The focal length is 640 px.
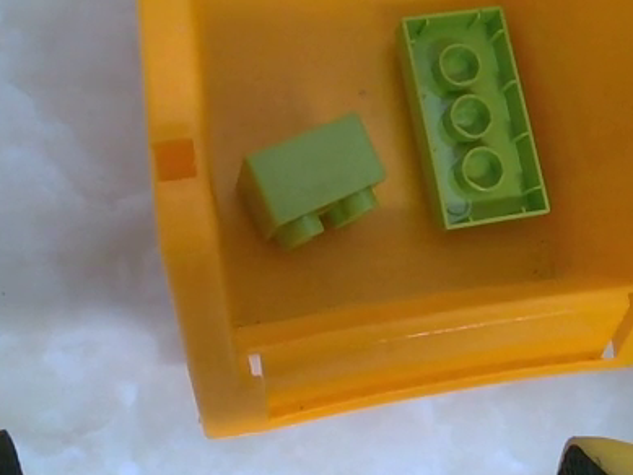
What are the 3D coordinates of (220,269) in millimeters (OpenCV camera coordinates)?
(-17, 6, 114)

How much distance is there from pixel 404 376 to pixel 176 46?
0.092 meters

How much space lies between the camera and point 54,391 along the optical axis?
6.84 inches

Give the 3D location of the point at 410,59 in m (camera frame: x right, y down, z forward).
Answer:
(0.028, -0.052, 0.189)

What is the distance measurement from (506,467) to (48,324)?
13.9 centimetres

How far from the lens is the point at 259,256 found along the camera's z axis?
0.610ft

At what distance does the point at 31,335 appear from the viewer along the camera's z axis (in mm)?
175

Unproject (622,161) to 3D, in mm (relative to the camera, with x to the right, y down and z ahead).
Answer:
(74, -18, 159)

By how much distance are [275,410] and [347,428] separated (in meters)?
0.043

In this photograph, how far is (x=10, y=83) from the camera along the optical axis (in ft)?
0.603

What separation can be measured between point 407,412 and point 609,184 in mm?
84

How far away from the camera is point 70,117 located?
18.5cm

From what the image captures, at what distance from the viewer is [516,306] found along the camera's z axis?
0.152 m

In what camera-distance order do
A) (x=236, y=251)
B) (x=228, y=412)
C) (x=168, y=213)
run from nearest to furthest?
(x=168, y=213) < (x=228, y=412) < (x=236, y=251)

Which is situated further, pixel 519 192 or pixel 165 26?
pixel 519 192

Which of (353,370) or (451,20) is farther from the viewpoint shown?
(451,20)

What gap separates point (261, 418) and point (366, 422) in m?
0.051

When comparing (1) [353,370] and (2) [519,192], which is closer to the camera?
(1) [353,370]

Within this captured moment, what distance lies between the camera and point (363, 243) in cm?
19.1

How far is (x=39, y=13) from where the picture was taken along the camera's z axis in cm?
18.8

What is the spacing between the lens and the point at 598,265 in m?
0.175

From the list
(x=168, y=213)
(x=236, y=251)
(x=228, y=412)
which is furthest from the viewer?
(x=236, y=251)
